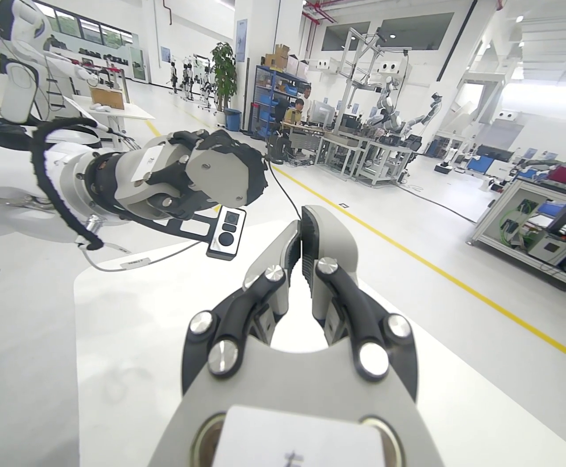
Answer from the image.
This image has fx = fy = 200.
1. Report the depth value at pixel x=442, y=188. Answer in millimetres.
4952 mm
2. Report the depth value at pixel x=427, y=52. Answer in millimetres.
4977 mm
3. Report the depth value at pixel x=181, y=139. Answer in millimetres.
163 mm
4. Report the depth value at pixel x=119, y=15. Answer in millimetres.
4716 mm
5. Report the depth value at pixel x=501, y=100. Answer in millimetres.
4991 mm
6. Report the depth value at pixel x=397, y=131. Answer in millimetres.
3762 mm
